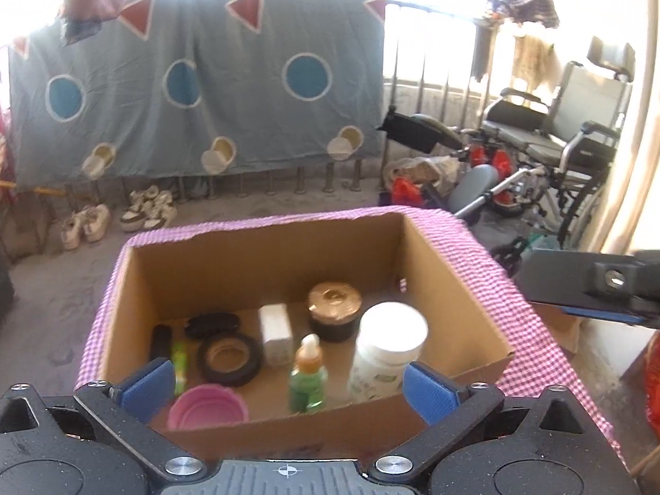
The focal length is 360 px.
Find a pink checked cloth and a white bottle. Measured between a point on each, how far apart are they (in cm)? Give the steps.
Pink checked cloth: at (539, 363), depth ≈ 33.7 cm
White bottle: at (392, 335), depth ≈ 24.8 cm
Gap in the image plane ≈ 22.9 cm
Depth gap = 33.7 - 24.8 = 8.9 cm
Total distance = √(gap in the image plane² + depth gap²) = √(22.9² + 8.9²) = 24.6 cm
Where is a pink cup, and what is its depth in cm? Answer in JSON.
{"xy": [207, 404], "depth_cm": 30.4}
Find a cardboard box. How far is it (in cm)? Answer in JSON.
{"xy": [239, 271], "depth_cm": 37.7}
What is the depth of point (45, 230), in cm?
137.6
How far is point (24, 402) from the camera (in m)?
0.073
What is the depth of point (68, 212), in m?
1.471
